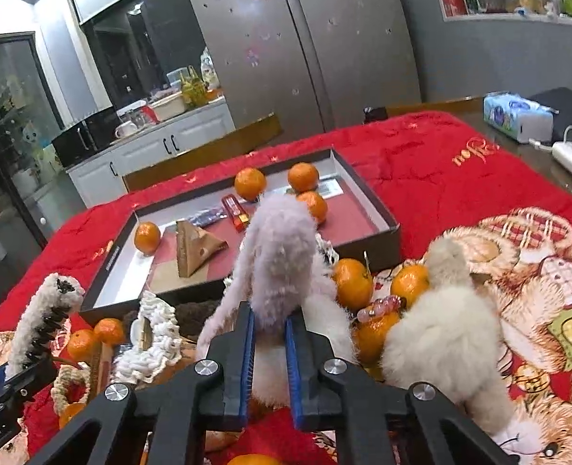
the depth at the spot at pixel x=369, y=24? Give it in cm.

100.8 cm.

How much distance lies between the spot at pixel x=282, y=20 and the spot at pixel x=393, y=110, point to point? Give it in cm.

74.0 cm.

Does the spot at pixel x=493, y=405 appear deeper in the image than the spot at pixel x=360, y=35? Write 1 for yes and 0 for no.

0

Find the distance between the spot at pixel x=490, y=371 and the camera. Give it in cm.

9.8 cm.

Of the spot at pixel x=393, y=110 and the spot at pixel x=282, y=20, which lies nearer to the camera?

The spot at pixel x=393, y=110.

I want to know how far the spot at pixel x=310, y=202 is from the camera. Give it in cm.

29.5 cm.

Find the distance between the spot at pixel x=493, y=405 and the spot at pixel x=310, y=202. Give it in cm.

24.0 cm.

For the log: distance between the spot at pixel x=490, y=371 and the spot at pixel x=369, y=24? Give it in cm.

135.5 cm.

